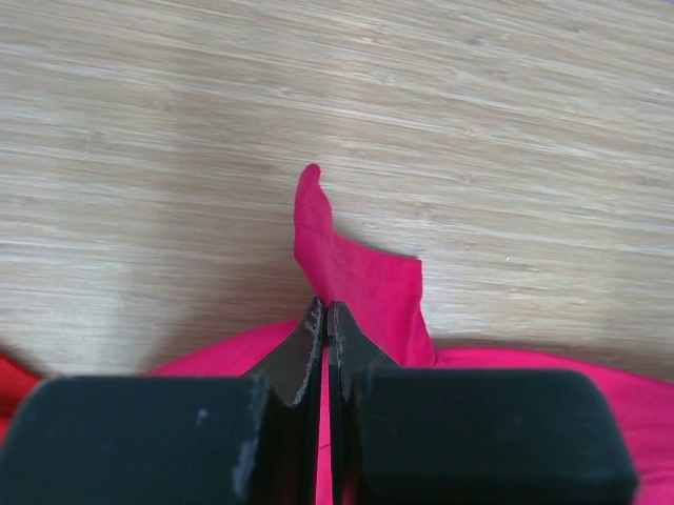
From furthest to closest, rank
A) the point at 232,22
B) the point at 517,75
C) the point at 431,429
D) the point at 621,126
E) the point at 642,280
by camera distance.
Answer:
1. the point at 642,280
2. the point at 621,126
3. the point at 517,75
4. the point at 232,22
5. the point at 431,429

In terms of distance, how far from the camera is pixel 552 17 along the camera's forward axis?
264 mm

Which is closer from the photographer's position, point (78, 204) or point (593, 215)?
point (78, 204)

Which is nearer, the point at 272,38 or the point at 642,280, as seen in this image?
the point at 272,38

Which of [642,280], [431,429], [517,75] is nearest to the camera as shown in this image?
[431,429]

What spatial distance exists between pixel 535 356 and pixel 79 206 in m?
0.32

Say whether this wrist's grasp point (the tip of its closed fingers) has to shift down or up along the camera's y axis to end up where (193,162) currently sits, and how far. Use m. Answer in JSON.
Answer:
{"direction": "up", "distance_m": 0.072}

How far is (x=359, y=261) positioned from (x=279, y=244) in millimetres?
51

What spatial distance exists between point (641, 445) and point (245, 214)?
0.37 m

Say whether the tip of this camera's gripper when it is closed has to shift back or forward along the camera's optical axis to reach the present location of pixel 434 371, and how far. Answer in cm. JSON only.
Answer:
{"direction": "back", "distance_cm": 11.5}

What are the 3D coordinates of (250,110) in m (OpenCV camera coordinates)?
(-0.051, -0.083, 0.239)

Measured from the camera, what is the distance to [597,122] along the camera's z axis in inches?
11.20

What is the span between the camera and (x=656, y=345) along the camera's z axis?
33.3 cm

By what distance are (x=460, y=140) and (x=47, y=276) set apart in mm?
262

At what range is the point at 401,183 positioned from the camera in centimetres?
26.5

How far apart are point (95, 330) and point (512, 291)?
0.905 feet

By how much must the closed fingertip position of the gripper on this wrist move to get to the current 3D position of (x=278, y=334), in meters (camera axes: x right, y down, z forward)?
(-0.034, 0.032, 0.113)

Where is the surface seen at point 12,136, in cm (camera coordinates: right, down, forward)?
(-17.3, -6.3, 21.7)

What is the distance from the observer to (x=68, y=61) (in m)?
0.22

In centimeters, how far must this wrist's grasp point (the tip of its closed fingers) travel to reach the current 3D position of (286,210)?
11.7

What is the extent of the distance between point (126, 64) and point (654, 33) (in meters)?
0.34

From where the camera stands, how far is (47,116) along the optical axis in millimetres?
219

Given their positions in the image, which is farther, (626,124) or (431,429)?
(626,124)

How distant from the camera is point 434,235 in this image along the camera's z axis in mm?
276

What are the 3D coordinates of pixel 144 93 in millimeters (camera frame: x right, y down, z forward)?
(-107, -89, 226)

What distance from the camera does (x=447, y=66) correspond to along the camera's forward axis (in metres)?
0.26

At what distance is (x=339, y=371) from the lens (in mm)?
81
